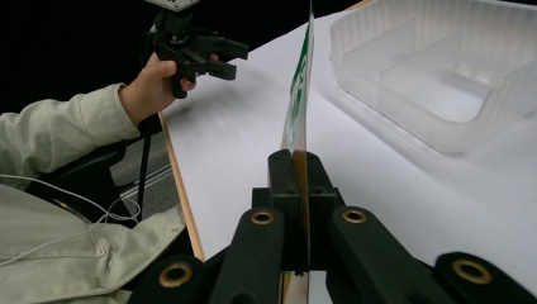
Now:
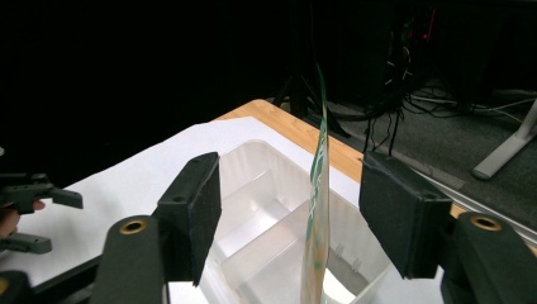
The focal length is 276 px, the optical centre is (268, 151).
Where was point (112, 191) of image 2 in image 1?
[254, 67]
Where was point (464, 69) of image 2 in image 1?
out of view
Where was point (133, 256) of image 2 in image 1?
on the gripper
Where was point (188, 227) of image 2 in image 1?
on the gripper
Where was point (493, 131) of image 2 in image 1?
out of view
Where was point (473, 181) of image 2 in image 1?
out of view
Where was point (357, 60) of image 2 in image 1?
out of view
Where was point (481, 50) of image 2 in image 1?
out of view
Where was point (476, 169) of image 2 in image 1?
out of view
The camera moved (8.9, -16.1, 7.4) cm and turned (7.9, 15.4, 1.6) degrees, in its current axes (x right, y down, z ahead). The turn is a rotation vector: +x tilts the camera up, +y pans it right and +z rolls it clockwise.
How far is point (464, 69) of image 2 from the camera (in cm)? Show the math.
Match in image 1: out of view, so can't triangulate
Estimated depth ≈ 148.6 cm
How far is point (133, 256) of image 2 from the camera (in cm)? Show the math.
Match in image 1: it moves with the camera, so can't triangulate
Estimated depth ≈ 5.6 cm
